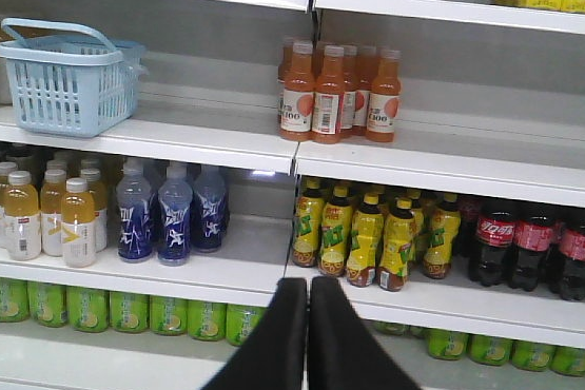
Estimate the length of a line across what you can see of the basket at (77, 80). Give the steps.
True size ≈ 24.5 cm
Endpoints: (8, 72), (136, 87)
Size in pixels = sqrt((136 - 8)^2 + (87 - 72)^2) = 129 px
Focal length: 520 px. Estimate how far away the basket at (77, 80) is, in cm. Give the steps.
Depth = focal length * true size / size in pixels = 520 * 24.5 / 129 = 98.8 cm
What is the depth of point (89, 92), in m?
0.932
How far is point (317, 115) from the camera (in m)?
1.075
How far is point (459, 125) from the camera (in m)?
1.292
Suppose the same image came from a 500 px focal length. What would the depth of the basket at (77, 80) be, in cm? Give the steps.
Depth = focal length * true size / size in pixels = 500 * 24.5 / 129 = 95.0 cm
